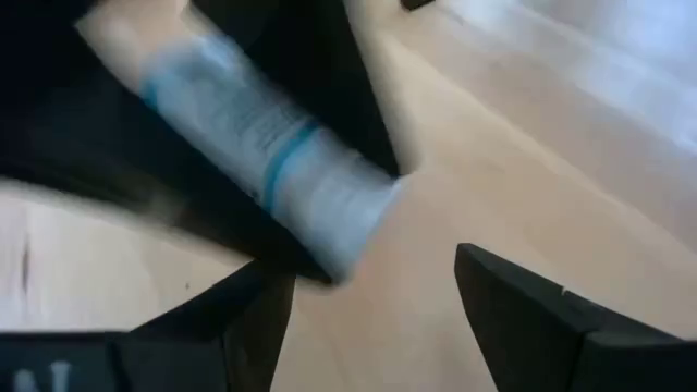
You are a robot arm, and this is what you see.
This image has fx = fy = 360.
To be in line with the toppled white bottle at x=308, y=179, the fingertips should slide 0.8in left.
